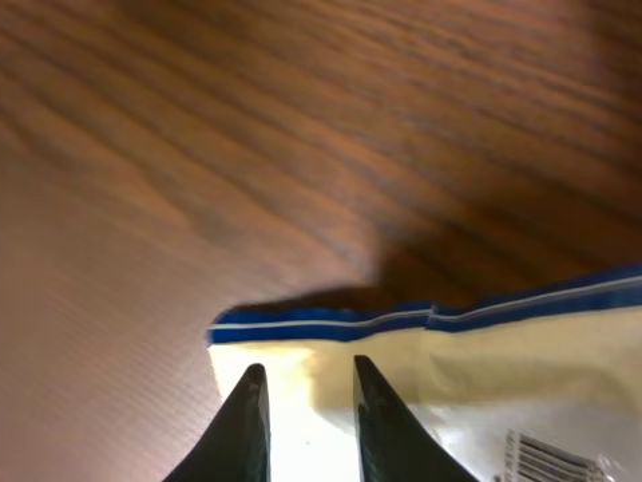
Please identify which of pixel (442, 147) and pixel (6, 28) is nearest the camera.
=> pixel (442, 147)
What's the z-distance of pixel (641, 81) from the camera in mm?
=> 129
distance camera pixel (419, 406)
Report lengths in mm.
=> 127
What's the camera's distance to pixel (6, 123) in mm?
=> 180
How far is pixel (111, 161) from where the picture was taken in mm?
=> 168
